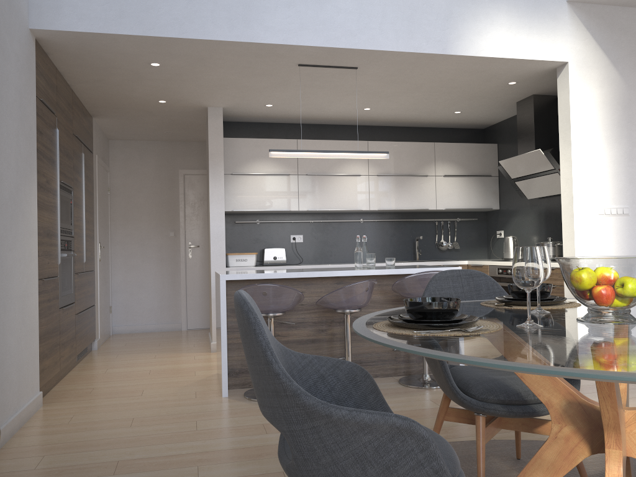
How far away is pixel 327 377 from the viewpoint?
5.79 ft

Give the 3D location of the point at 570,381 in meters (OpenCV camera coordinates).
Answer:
(1.01, 0.57, 2.20)

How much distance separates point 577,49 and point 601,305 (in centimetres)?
373

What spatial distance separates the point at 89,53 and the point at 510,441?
3800mm

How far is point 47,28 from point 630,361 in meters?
3.87

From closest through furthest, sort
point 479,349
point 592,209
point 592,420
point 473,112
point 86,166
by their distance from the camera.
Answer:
point 479,349
point 592,420
point 592,209
point 86,166
point 473,112

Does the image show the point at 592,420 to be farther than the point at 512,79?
No

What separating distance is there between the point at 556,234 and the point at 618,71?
170 cm

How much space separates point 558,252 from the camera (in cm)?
533

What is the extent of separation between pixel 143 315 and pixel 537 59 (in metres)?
5.44

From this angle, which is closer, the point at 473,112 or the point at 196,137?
the point at 473,112

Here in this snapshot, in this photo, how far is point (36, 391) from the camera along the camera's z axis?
11.9ft

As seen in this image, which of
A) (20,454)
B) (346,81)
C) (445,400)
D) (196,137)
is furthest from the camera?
(196,137)

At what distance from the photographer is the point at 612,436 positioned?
1419 millimetres

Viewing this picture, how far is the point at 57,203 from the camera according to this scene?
4290 mm

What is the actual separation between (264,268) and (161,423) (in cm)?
261

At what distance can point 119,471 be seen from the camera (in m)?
2.54

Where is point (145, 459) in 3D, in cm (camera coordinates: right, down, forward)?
(-84, 108, 268)

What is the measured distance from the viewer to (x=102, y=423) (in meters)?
3.28

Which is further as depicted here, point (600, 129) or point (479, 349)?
point (600, 129)

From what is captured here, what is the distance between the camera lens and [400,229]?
6701 millimetres

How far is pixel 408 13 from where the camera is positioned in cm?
421

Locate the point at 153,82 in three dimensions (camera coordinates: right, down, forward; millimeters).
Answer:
(-1433, -1357, 4805)
